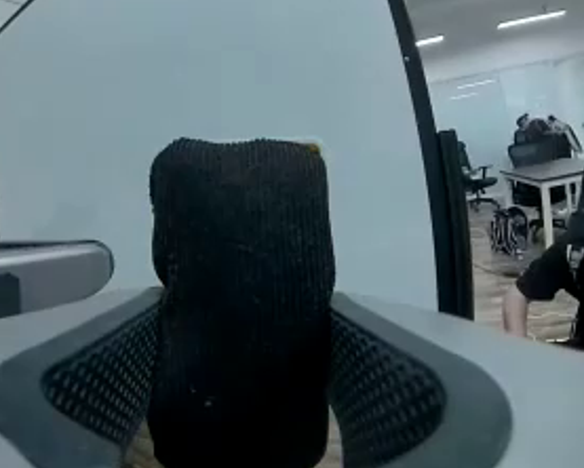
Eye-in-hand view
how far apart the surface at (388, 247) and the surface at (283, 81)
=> Somewhere around 25.9 centimetres.
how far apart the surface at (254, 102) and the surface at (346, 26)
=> Somewhere around 16.6 centimetres.
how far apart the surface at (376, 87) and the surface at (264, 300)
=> Somewhere around 35.0 centimetres.
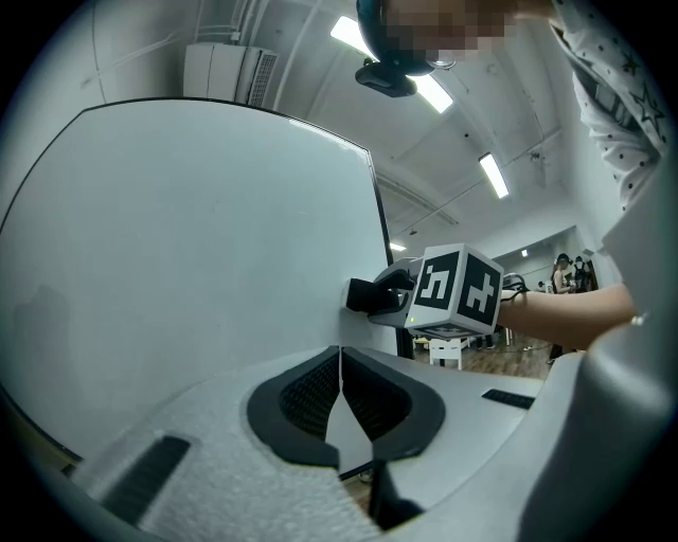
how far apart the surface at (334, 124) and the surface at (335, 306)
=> Somewhere around 251.1 centimetres.
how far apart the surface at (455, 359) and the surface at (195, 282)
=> Somewhere around 211.3 centimetres.
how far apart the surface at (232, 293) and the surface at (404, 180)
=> Somewhere around 331.0 centimetres.
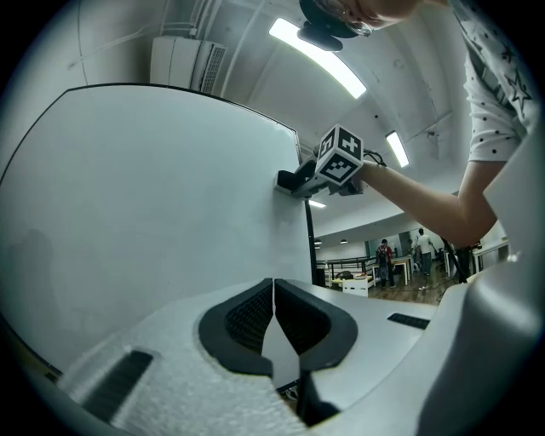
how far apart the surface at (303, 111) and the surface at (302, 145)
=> Somewhere around 77.1 centimetres.
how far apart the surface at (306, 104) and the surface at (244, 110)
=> Somewhere around 210.6 centimetres.
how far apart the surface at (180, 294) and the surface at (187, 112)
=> Somewhere around 48.3 centimetres.
